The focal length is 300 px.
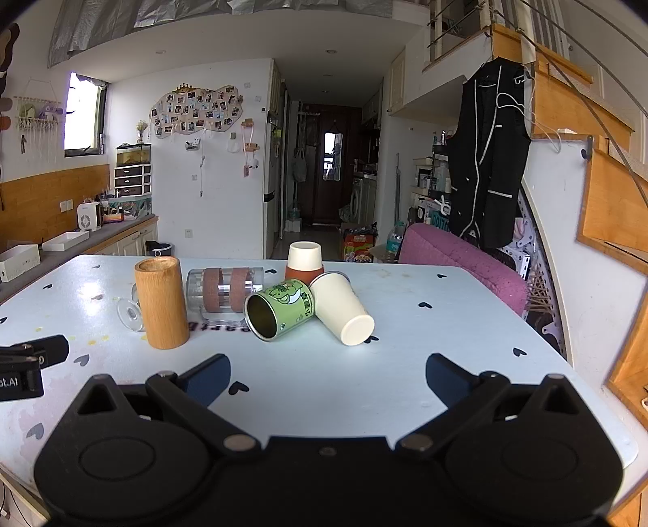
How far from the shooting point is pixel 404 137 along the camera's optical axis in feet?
7.50

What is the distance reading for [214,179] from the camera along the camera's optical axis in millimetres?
2420

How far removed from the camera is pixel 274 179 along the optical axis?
2.91m

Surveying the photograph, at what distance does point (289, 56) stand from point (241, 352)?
2.60 metres

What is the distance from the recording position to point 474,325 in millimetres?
499

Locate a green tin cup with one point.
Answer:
[279, 309]

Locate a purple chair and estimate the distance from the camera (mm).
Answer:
(462, 260), 864 mm

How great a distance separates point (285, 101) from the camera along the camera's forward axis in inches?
125.41

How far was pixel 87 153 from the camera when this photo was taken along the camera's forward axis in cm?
194.5

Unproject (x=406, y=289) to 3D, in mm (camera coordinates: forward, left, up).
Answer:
(642, -163, -16)

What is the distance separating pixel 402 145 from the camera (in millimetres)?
2309

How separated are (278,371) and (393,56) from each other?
8.249ft

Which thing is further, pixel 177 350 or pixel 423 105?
pixel 423 105

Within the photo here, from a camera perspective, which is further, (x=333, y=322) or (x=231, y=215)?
(x=231, y=215)

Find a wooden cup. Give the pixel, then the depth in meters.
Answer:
[161, 303], 0.355 meters

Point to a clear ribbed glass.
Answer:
(130, 314)

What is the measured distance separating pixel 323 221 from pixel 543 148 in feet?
12.91

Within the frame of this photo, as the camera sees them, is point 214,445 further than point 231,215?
No

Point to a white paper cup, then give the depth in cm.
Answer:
(341, 308), 42.7 cm

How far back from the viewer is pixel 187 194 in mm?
2448

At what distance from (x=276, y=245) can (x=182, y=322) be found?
3.09m

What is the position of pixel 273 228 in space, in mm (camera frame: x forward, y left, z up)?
(3162, 612, 580)
